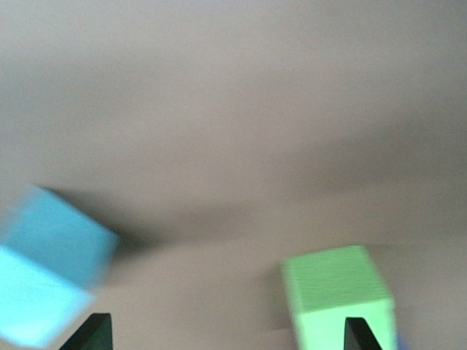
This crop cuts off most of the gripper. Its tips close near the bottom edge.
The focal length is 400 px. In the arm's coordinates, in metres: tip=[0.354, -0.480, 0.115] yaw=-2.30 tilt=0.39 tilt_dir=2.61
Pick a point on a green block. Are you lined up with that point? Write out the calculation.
Green block: pixel (336, 300)
Where the gripper would land: (223, 200)
Offset right in the picture ~ 0.069 m
Offset up in the picture ~ -0.050 m
Picture right, in the arm's axes = (cos(yaw), sin(yaw)) = (cos(-2.30), sin(-2.30)) = (-0.666, -0.746)
Picture up, in the arm's axes = (-sin(yaw), cos(yaw)) = (0.746, -0.666)
Move = offset right * picture right + offset up * picture up = 0.069 * (-0.666, -0.746) + (-0.050) * (0.746, -0.666) = (-0.083, -0.018) m
New position = tip + move = (0.354, -0.480) + (-0.083, -0.018) = (0.271, -0.498) m
Length of the move = sqrt((-0.083)**2 + (-0.018)**2) = 0.085 m
Lined up (within 0.02 m)? 0.085 >= 0.02, so no
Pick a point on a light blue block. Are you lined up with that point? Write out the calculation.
Light blue block: pixel (26, 265)
Where the gripper would land: (223, 200)
Offset right in the picture ~ -0.106 m
Offset up in the picture ~ 0.002 m
Picture right, in the arm's axes = (cos(yaw), sin(yaw)) = (cos(-2.30), sin(-2.30)) = (-0.666, -0.746)
Picture up, in the arm's axes = (-sin(yaw), cos(yaw)) = (0.746, -0.666)
Move = offset right * picture right + offset up * picture up = -0.106 * (-0.666, -0.746) + 0.002 * (0.746, -0.666) = (0.072, 0.078) m
New position = tip + move = (0.354, -0.480) + (0.072, 0.078) = (0.426, -0.402) m
Length of the move = sqrt(0.072**2 + 0.078**2) = 0.106 m
Lined up (within 0.02 m)? 0.106 >= 0.02, so no
